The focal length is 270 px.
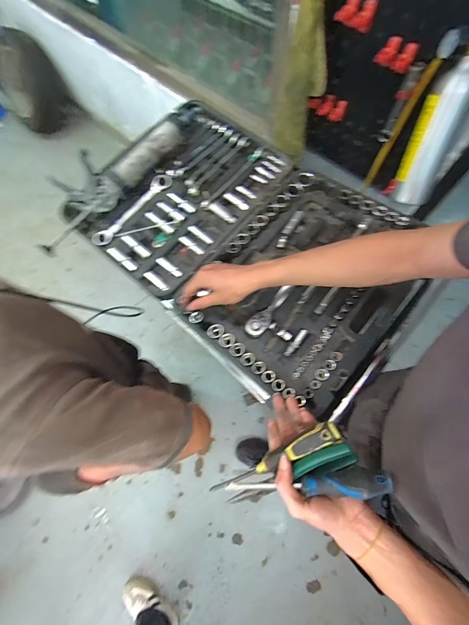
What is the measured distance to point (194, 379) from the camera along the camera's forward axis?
1.548 meters

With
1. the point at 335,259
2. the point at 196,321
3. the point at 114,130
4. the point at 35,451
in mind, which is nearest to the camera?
the point at 35,451

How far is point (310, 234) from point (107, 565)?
1.718 metres

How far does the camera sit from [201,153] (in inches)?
27.57

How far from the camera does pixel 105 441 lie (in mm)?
301

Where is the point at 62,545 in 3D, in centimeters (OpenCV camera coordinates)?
(-83.3, 113.2, 132.6)

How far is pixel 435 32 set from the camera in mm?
517

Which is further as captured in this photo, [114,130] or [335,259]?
[114,130]

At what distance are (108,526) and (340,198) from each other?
5.717 feet

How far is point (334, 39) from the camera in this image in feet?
1.981

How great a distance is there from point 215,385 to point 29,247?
1.678 meters

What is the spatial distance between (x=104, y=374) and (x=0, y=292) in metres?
0.153

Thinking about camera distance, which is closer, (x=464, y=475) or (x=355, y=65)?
(x=464, y=475)

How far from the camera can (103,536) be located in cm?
134.7

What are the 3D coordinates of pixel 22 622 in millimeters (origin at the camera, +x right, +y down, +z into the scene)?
(-1021, 1497, 1318)

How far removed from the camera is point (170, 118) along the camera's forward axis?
652 mm

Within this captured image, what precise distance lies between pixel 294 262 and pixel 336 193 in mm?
320

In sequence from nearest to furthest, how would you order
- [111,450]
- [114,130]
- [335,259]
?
1. [111,450]
2. [335,259]
3. [114,130]

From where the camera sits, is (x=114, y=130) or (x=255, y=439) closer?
(x=255, y=439)

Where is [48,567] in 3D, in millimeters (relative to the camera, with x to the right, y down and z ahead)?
(-889, 1221, 1305)

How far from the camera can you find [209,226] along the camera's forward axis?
2.119 feet

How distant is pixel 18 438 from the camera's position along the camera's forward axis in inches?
9.35

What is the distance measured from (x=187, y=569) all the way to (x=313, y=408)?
1394 mm
